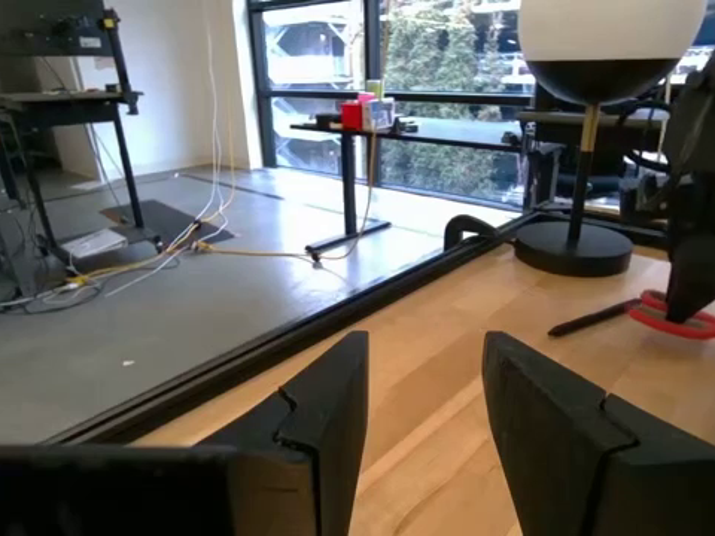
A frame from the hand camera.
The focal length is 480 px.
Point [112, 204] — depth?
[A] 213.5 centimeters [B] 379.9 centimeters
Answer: [B]
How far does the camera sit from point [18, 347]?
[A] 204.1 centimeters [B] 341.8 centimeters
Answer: [A]
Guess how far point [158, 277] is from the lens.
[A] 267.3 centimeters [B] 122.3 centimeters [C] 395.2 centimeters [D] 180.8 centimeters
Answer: [A]
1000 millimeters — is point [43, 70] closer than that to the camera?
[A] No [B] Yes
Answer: [A]
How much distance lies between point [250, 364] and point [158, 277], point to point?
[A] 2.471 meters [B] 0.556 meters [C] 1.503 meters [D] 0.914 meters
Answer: [A]
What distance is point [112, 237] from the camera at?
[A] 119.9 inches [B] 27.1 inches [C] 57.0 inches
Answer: [A]
